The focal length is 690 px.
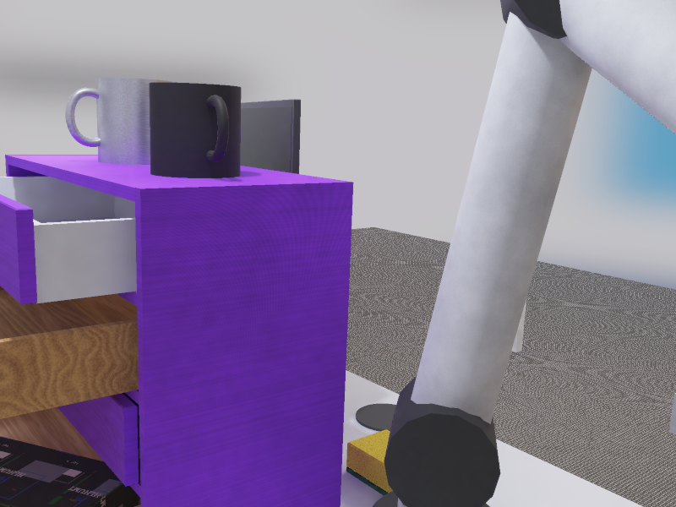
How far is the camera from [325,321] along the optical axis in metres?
0.68

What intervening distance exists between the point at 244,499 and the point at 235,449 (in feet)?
0.18

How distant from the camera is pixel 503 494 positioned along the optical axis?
79.7 cm

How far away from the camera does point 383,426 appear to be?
0.96 meters

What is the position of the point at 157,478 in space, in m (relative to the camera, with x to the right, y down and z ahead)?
(-0.156, 0.195, 0.596)

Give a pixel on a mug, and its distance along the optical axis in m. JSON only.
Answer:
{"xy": [194, 130], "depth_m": 0.647}

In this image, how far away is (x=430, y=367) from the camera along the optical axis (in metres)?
0.63

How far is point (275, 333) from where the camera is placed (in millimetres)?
647

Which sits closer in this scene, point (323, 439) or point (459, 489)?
point (459, 489)

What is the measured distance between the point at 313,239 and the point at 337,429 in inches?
8.17

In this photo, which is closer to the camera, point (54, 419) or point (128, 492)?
point (128, 492)

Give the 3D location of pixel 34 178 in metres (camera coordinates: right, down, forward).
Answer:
(-0.392, -0.096, 0.888)

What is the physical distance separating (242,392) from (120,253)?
173 millimetres

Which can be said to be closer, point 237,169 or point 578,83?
point 578,83

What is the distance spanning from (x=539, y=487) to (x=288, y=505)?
0.32 metres

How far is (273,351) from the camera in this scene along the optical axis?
2.130 feet

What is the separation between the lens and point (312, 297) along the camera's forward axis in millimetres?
667

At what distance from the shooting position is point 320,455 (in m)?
0.71
